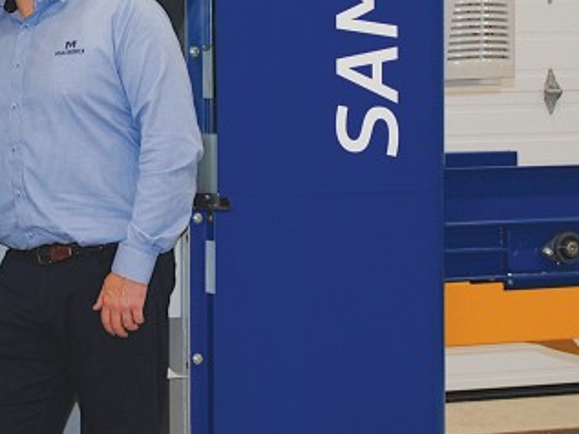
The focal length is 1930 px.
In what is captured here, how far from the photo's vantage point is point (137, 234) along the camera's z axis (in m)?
3.81

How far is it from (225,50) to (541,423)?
362 cm

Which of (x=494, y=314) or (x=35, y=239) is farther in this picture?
(x=494, y=314)

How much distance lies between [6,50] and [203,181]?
0.55m

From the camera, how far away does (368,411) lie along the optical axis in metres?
4.37

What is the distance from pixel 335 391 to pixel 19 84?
1.01m

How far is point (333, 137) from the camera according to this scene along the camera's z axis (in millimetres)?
4271

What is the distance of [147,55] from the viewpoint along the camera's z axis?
12.7ft

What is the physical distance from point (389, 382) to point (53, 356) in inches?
33.1

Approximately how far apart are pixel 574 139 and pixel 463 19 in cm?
328

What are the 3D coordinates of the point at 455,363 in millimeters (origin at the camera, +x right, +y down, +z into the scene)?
(669, 593, 7908)

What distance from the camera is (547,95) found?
26.4 feet

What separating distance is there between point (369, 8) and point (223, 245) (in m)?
0.62

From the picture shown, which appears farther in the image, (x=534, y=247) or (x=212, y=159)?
(x=534, y=247)

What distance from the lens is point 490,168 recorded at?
5.09 meters

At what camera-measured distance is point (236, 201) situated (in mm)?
4219

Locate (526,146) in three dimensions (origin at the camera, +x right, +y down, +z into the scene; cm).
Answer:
(98, -29, 805)

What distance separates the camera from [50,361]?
394 centimetres

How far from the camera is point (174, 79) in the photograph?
388 centimetres

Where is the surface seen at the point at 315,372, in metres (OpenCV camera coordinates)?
(0.06, 0.35, 4.32)

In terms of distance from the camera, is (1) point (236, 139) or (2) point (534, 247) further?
(2) point (534, 247)
